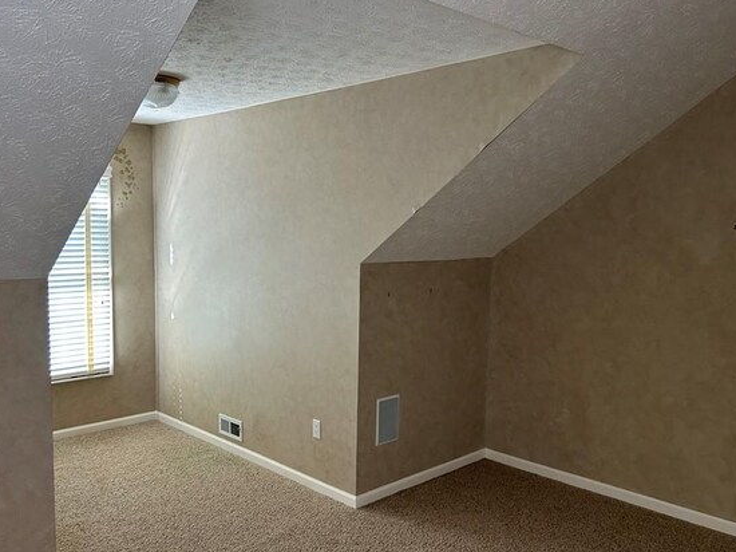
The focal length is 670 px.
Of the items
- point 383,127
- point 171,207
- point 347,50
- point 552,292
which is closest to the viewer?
point 347,50

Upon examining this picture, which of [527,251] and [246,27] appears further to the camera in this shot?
[527,251]

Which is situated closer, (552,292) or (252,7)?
(252,7)

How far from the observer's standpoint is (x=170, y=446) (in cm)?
470

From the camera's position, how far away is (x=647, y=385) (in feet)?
12.4

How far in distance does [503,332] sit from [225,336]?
190cm

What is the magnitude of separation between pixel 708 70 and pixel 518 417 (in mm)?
2366

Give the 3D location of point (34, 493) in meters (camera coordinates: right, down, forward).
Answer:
(-1.25, 0.82, 2.52)

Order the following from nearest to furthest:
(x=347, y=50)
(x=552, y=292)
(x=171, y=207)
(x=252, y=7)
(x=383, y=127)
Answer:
(x=252, y=7), (x=347, y=50), (x=383, y=127), (x=552, y=292), (x=171, y=207)

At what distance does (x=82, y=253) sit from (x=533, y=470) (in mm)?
3494

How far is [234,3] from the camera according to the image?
89.5 inches

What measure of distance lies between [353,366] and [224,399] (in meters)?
1.35

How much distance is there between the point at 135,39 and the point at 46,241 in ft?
3.05

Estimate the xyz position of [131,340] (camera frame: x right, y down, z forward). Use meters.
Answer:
(-1.83, 0.50, 5.20)

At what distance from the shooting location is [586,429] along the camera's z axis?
4.04 meters

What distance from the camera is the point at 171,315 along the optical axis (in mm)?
5156

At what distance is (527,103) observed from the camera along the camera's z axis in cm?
282

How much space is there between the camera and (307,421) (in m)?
4.02

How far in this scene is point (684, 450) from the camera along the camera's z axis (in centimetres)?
363

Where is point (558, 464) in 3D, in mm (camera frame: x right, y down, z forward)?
(1203, 1186, 4187)

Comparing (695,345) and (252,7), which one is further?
(695,345)

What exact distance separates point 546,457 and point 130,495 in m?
2.55

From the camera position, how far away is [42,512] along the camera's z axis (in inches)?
100
